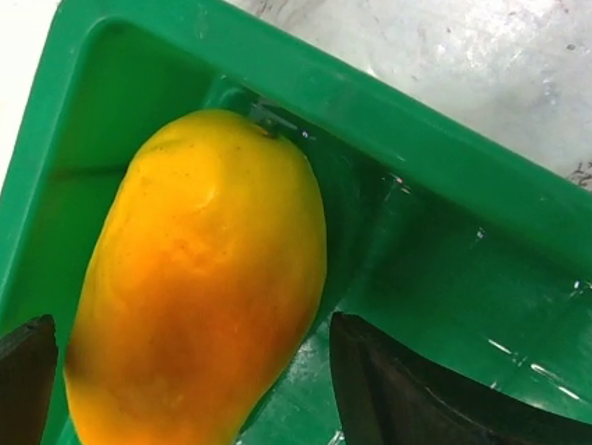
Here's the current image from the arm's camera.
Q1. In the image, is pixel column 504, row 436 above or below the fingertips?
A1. below

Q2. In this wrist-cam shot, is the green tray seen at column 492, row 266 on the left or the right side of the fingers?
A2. right

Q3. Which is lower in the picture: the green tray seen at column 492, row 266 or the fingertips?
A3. the fingertips

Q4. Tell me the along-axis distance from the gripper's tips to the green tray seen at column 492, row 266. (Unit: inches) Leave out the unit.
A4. 0.4

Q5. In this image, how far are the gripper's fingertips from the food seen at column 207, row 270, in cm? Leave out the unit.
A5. 3.4

